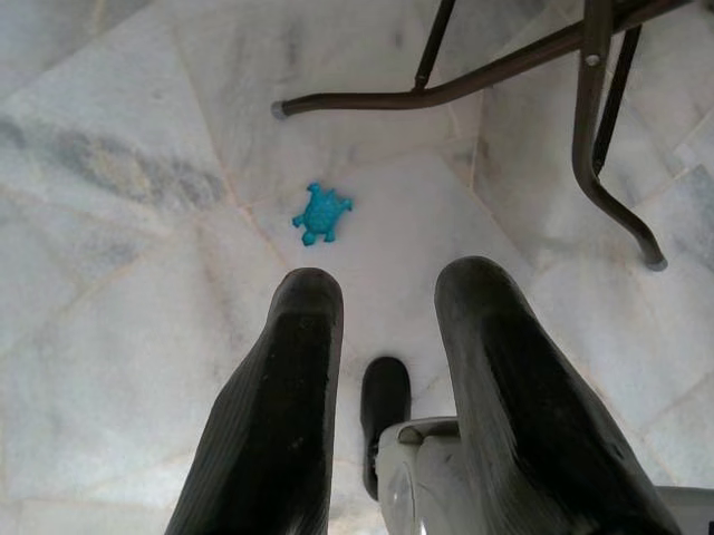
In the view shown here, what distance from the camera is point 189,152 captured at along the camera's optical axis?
673mm

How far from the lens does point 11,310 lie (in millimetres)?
633

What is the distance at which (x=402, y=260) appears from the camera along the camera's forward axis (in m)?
0.68

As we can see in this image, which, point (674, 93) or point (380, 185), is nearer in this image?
point (380, 185)

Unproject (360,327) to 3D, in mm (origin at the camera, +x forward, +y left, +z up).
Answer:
(660, -1, -87)

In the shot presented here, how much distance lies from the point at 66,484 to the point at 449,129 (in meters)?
0.75

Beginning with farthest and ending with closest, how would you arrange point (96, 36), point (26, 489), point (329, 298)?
point (96, 36), point (26, 489), point (329, 298)

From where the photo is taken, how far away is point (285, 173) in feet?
2.22

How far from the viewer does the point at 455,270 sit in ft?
0.33

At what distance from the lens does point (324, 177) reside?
26.76 inches

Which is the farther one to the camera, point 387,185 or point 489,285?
point 387,185

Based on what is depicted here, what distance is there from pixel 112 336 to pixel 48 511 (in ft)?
0.81

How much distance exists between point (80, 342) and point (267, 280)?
0.903ft

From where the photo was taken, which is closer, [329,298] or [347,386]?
[329,298]

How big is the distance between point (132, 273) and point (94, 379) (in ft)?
0.51

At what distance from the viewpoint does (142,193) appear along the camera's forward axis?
0.66 m

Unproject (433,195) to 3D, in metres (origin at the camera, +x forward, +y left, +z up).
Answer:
(0.693, -0.113, 0.111)

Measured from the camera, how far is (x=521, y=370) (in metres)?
0.07

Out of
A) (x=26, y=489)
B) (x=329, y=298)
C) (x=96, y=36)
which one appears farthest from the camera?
(x=96, y=36)

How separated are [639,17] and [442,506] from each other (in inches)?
14.93

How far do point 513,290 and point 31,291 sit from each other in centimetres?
74.0

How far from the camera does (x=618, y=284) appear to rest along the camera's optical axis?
2.293 feet

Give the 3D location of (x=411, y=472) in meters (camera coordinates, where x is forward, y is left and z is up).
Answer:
(0.293, -0.033, -0.134)
